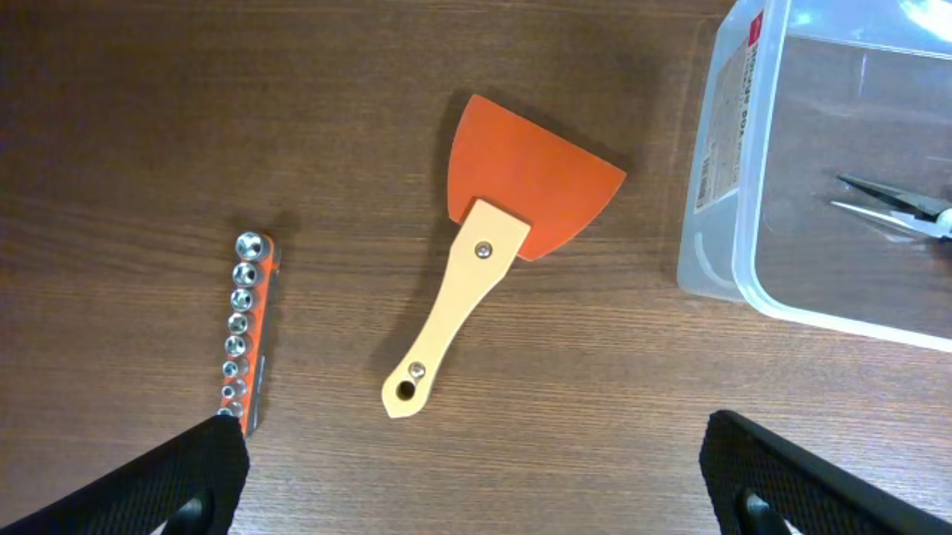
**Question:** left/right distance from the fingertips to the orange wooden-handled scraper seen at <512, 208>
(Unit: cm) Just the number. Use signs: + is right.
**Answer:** 2.0

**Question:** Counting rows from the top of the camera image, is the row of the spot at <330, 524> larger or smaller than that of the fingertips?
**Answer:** larger

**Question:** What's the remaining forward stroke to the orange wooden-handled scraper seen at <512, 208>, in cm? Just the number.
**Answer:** 18.7

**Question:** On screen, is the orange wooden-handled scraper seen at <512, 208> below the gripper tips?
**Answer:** no

